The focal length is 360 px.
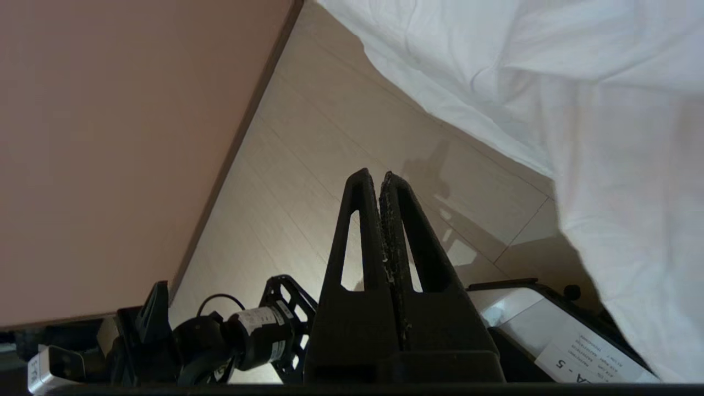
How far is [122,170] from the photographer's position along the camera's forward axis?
145.7cm

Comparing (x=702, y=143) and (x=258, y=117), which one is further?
(x=258, y=117)

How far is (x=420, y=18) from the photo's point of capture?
348 millimetres

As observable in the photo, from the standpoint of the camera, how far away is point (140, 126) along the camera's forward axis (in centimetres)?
138.2

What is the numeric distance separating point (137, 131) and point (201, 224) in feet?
2.244

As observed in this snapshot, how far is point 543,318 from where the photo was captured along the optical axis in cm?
53.0

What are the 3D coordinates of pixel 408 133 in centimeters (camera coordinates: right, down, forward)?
(16.8, -19.2, 104.1)

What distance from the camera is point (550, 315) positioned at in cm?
52.1

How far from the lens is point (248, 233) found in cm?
168.4

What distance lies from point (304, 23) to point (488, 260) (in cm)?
116.9

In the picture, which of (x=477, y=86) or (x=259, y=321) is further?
(x=259, y=321)

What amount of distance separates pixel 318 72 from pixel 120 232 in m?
1.182

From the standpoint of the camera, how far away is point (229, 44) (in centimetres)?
137.4

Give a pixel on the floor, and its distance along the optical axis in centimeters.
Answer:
(308, 182), 137.2 centimeters

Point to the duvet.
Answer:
[577,110]

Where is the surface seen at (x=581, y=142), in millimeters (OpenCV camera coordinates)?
(162, -39, 246)

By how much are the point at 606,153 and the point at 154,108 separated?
150.1 centimetres

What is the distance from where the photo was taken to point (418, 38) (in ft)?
1.166

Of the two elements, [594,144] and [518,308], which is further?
[518,308]
